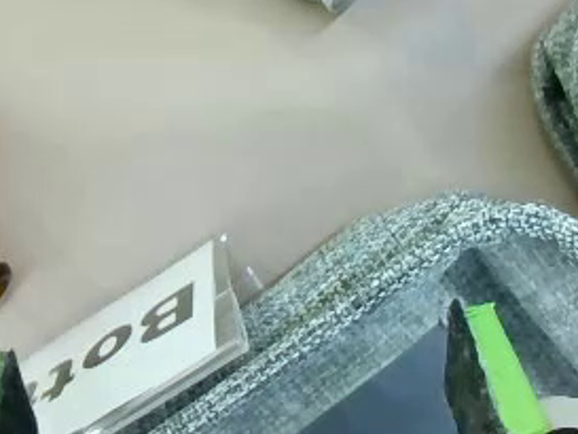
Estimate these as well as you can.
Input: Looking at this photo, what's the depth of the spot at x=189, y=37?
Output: about 252mm
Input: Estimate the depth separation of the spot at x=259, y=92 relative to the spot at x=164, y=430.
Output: about 79mm
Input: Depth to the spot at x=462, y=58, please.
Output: about 248mm
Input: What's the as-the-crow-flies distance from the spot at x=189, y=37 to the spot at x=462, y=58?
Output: about 92mm
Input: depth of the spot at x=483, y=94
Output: about 248mm
